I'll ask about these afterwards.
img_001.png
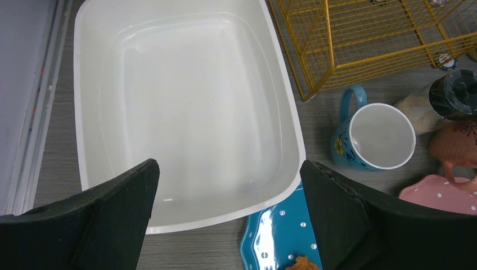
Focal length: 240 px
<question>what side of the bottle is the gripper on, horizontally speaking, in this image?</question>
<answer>left</answer>
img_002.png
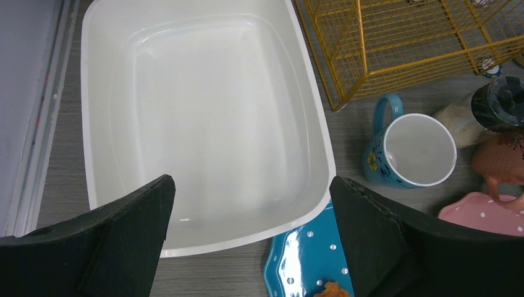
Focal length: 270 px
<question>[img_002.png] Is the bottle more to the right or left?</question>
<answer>right</answer>
